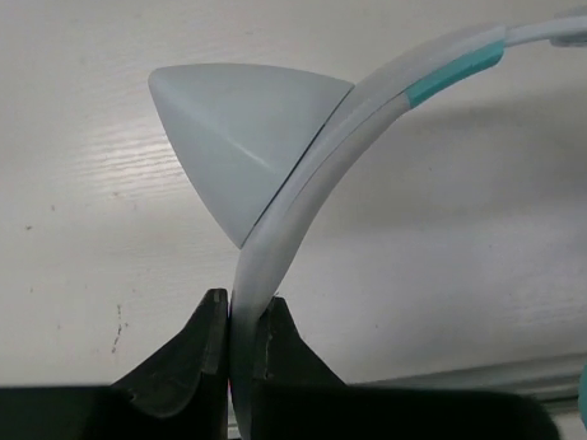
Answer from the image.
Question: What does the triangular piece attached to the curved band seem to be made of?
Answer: It seems to be made of smooth, hard plastic.

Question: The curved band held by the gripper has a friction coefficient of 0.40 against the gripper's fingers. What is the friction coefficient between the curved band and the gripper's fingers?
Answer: The friction coefficient is 0.40.

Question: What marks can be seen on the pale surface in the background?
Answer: The pale surface has a few small dark specks and scuffs scattered on it.

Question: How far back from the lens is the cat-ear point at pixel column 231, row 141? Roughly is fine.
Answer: about 120mm

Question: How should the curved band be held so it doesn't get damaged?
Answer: Grip it gently without bending it.

